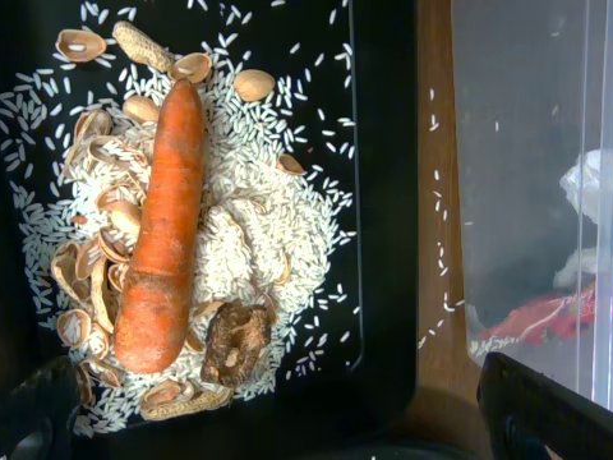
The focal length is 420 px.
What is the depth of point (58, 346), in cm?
19.6
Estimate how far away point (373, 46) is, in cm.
20.3
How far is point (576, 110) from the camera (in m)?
0.270
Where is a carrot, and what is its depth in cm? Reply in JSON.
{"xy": [165, 230], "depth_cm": 17.7}
